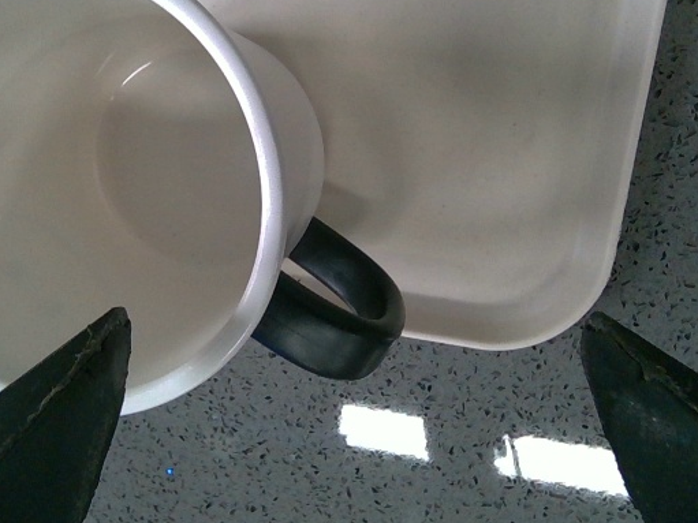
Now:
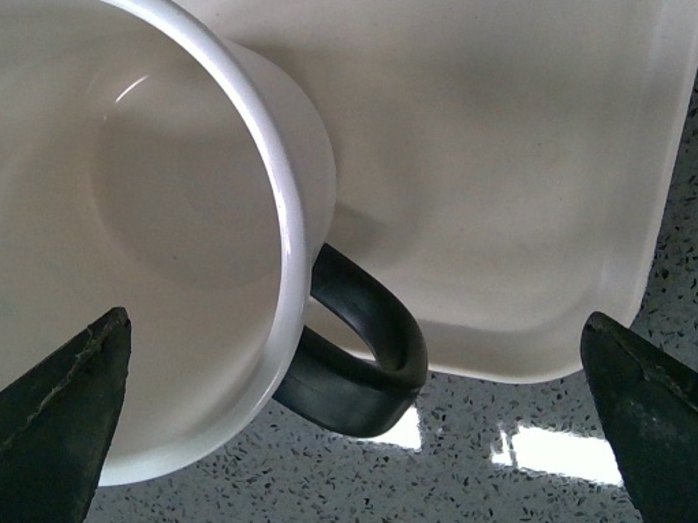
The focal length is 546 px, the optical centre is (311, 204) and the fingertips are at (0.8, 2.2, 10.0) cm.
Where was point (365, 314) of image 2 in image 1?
[350, 282]
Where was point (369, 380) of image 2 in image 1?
[348, 325]
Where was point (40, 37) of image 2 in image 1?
[51, 16]
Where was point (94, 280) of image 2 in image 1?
[99, 254]
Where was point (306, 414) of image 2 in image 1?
[292, 357]
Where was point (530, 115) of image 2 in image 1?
[505, 97]
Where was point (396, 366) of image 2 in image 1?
[375, 317]
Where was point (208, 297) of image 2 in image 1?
[204, 271]
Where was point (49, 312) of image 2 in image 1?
[57, 275]
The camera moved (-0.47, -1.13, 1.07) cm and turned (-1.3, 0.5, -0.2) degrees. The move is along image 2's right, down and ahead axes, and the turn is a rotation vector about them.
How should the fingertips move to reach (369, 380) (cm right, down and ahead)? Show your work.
In image 1: (348, 325)
Lens distortion: small
Without the rotation = (348, 325) rotated by (1.3, -0.5, 0.2) degrees = (343, 312)
Disparity in y = 312 − 380 = -68 px
Pixels from centre = 312 − 204 = 108 px
Depth = (focal length × move down − pixels from centre × move ahead) / disparity = (546 × (-1.13) − 108 × 1.07) / (-68) = (-616.98 − 115.56) / (-68) = -732.54 / (-68) = 10.8 cm
Right of the camera = (x − centre x) × depth / focal length = (369 − 311) × 10.8 / 546 = 1.1 cm
Down from the camera = (y − centre y) × depth / focal length = (380 − 204) × 10.8 / 546 = 3.5 cm
Offset = (right, down, depth) − fingertips = (1.1, 3.5, 10.8) − (0.8, 2.2, 10.0) = (0.3, 1.3, 0.8) cm
Is that point where the fingertips would close? maybe
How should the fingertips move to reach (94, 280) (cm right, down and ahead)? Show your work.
In image 1: (99, 254)
Lens distortion: small
Without the rotation = (99, 254) rotated by (1.3, -0.5, 0.2) degrees = (94, 241)
Disparity in y = 241 − 280 = -39 px
Pixels from centre = 241 − 204 = 37 px
Depth = (focal length × move down − pixels from centre × move ahead) / disparity = (546 × (-1.13) − 37 × 1.07) / (-39) = (-616.98 − 39.59) / (-39) = -656.57 / (-39) = 16.8 cm
Right of the camera = (x − centre x) × depth / focal length = (94 − 311) × 16.8 / 546 = -6.7 cm
Down from the camera = (y − centre y) × depth / focal length = (280 − 204) × 16.8 / 546 = 2.3 cm
Offset = (right, down, depth) − fingertips = (-6.7, 2.3, 16.8) − (0.8, 2.2, 10.0) = (-7.5, 0.1, 6.8) cm
Is that point where the fingertips would close? no
